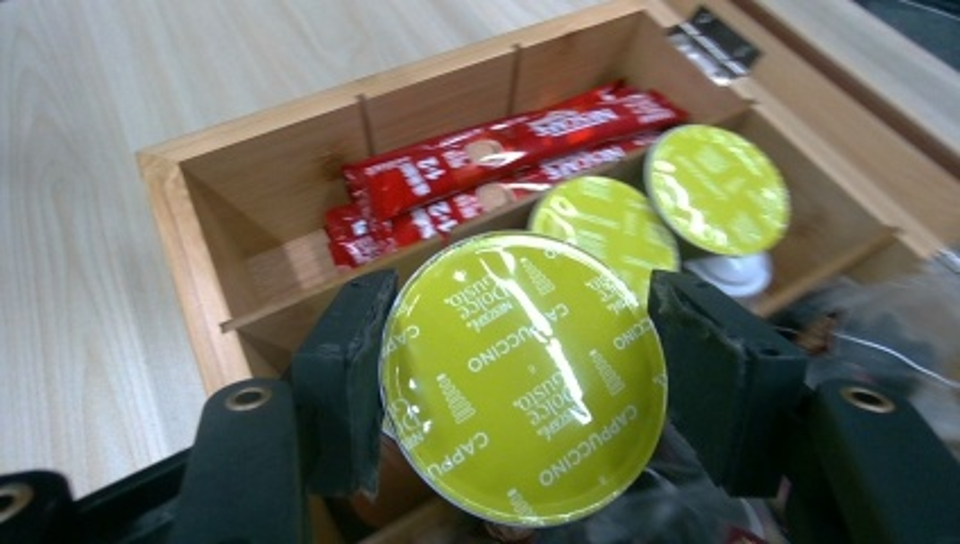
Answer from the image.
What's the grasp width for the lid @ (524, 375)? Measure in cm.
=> 4.4 centimeters
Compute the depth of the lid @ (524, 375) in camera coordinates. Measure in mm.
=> 74 millimeters
